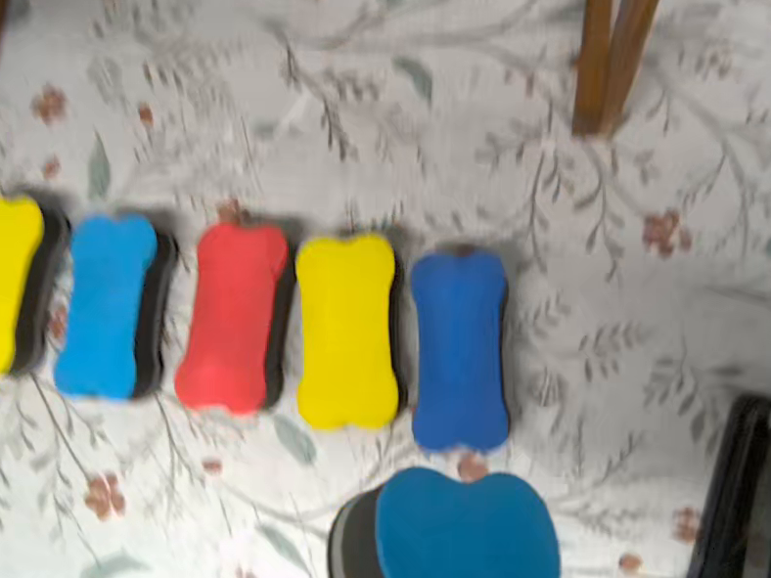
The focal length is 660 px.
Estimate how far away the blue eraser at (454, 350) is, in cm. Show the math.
Actual size: about 3.0 cm
Edges: (419, 351), (500, 350)
Size in the image = sqrt((500 - 419)^2 + (351 - 350)^2) = 81 px
Depth = focal length * actual size / size in the image = 660 * 3.0 / 81 = 24.4 cm
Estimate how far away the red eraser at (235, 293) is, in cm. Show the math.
Actual size: about 6.8 cm
Edges: (225, 408), (241, 226)
Size in the image = sqrt((241 - 225)^2 + (408 - 226)^2) = 183 px
Depth = focal length * actual size / size in the image = 660 * 6.8 / 183 = 24.5 cm
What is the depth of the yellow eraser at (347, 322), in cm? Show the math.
Actual size: about 6.7 cm
Edges: (347, 239), (347, 423)
Size in the image = 423 - 239 = 184 px
Depth = focal length * actual size / size in the image = 660 * 6.7 / 184 = 24.0 cm
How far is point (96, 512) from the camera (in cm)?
27.9
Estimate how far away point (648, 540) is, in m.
0.25
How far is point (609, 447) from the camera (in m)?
0.26
